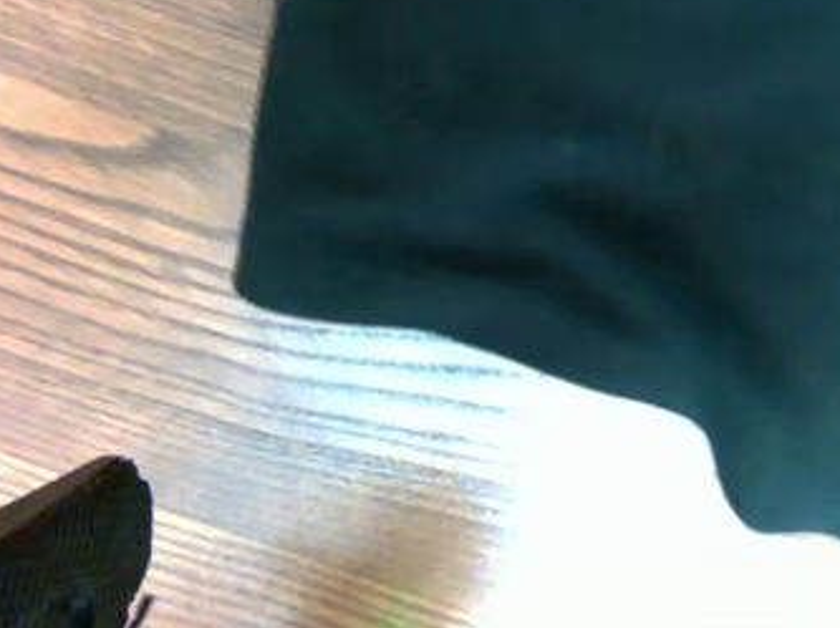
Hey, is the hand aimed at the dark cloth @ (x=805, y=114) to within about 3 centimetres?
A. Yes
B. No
B
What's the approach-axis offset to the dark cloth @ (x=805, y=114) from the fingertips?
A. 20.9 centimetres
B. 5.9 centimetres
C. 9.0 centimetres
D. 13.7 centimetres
C
